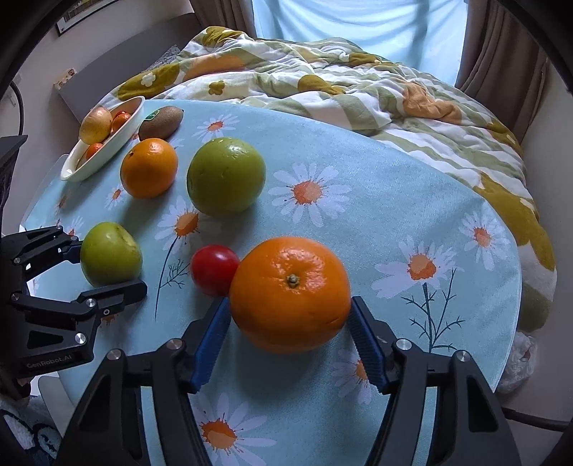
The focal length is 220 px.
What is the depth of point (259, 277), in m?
0.09
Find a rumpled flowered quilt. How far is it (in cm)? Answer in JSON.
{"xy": [358, 93], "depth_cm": 44.5}
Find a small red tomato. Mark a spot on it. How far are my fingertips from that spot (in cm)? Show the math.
Where the fingertips would meet: at (289, 305), depth ~ 12.9 cm
Small red tomato: at (214, 270), depth ~ 11.5 cm
Forward = object depth - fingertip depth = 11.5 - 12.9 = -1.4 cm
Right of the fingertips ~ -4.1 cm
Down from the fingertips ~ -2.3 cm
Distance = sqrt(forward**2 + right**2 + down**2) = sqrt((-1.4)**2 + (-4.1)**2 + (-2.3)**2) = 4.9 cm
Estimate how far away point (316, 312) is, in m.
0.09
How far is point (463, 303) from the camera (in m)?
0.11
